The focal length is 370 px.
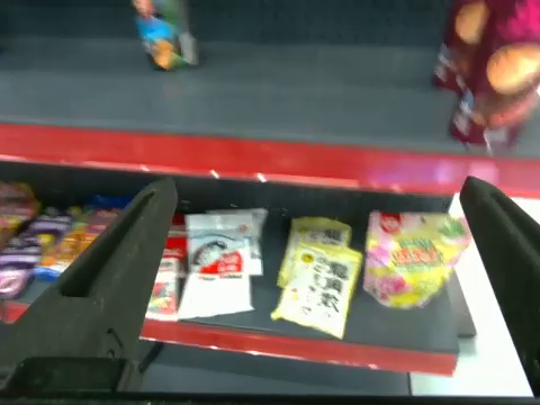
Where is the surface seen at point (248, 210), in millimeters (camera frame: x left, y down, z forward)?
(48, 20, 866)

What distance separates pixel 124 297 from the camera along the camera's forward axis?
90mm

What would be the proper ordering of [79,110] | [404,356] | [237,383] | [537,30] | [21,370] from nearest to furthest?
[21,370], [537,30], [79,110], [404,356], [237,383]

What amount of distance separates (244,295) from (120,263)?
2.098 ft

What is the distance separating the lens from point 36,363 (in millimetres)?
65

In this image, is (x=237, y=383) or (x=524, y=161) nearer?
(x=524, y=161)

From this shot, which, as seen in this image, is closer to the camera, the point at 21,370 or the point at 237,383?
the point at 21,370

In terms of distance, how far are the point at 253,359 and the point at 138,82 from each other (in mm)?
831

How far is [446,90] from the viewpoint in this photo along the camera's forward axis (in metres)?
0.44

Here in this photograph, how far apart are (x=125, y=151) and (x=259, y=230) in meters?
0.46

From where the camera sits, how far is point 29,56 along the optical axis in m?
0.60

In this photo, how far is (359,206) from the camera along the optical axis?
2.750 ft

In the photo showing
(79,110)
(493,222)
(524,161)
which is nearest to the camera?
(493,222)

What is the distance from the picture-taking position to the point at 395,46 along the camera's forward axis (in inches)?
22.66

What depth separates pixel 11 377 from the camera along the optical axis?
6.3cm

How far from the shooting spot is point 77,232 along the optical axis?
2.775 feet

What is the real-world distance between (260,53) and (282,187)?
326mm

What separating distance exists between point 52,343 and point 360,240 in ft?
2.68

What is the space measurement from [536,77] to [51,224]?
3.155 ft

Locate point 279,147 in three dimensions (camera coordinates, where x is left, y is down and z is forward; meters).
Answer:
(-0.011, -0.054, 0.370)

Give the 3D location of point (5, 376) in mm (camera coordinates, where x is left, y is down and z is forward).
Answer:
(44, 29, 65)

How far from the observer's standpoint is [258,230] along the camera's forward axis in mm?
823

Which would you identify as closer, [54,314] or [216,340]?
[54,314]
